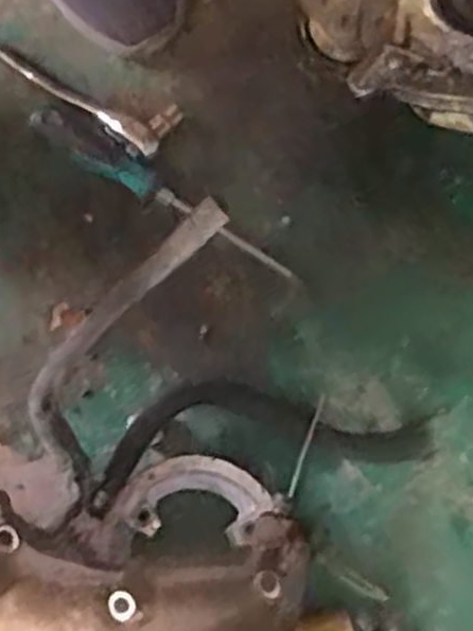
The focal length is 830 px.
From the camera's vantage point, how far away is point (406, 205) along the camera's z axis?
621mm

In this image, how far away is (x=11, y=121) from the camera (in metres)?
0.616

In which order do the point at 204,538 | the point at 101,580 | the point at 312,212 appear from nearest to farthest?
the point at 101,580
the point at 204,538
the point at 312,212

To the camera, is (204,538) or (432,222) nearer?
(204,538)

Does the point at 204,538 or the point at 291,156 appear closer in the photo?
the point at 204,538

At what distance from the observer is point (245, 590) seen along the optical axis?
382mm

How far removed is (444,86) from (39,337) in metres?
0.323

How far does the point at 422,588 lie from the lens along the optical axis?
579mm

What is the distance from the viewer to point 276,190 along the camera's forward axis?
60.9 cm

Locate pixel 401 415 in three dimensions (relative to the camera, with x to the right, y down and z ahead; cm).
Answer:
(11.0, 6.5, 58.7)

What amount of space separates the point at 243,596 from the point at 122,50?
38.9cm

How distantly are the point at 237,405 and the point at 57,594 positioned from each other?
223mm

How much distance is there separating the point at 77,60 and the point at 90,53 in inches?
0.45

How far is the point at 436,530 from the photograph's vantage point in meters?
0.580

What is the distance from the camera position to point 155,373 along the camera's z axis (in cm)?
60.2

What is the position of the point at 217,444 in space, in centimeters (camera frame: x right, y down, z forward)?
(-1.4, 8.7, 59.4)

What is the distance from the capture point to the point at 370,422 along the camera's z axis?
586 millimetres

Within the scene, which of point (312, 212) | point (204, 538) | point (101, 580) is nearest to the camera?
point (101, 580)

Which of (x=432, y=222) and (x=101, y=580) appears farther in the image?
(x=432, y=222)

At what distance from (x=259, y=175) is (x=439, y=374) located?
18.6 centimetres

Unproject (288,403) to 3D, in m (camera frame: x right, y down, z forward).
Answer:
(0.035, 0.059, 0.594)

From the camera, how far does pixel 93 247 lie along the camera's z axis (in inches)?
23.89

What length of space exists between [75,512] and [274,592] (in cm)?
22.1
